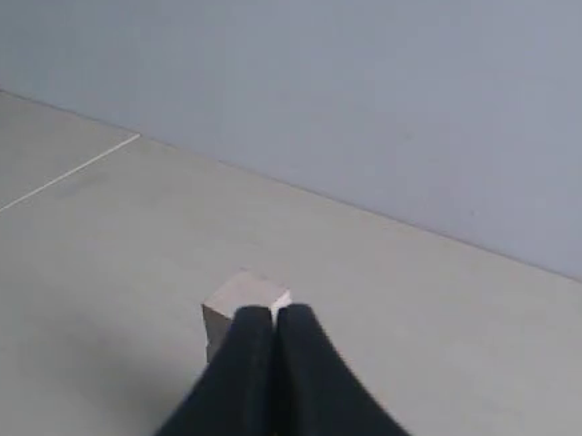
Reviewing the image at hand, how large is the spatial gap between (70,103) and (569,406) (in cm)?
90.1

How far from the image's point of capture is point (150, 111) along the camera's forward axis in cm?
100.0

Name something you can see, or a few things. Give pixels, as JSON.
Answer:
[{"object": "pale cube", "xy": [240, 302]}]

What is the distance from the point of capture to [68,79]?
1.087 meters

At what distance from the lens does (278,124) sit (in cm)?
84.6

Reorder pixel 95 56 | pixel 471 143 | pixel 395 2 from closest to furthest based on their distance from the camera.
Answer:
pixel 395 2 < pixel 471 143 < pixel 95 56

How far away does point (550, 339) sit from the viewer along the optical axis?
2.125 feet

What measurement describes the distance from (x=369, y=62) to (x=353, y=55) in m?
0.020

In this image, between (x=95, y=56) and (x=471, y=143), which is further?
(x=95, y=56)

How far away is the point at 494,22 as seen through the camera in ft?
1.963

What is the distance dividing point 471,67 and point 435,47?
4.1 centimetres

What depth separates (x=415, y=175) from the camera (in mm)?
761

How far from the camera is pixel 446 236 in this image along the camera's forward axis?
0.782 meters

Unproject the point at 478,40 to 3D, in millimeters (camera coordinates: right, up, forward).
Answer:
(176, 167, 618)

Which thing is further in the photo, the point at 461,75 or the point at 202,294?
the point at 202,294

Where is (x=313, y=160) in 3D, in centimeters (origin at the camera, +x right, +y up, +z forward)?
(2.9, 7.4, 84.8)

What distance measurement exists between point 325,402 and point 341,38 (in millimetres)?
663

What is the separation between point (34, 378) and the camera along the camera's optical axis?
665mm
